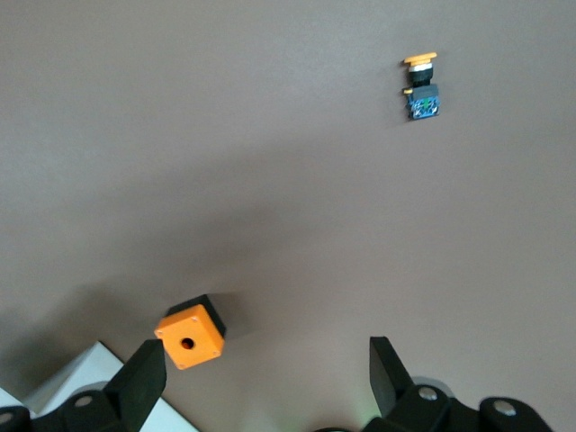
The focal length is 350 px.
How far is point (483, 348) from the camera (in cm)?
59.1
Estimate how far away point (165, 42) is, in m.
0.447
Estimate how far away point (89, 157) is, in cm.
49.5
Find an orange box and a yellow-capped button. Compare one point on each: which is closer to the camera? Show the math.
Orange box: at (190, 335), depth ≈ 51.5 cm
Yellow-capped button: at (420, 85), depth ≈ 43.9 cm
Compare the depths: 43.9 < 51.5
Closer to the camera: yellow-capped button
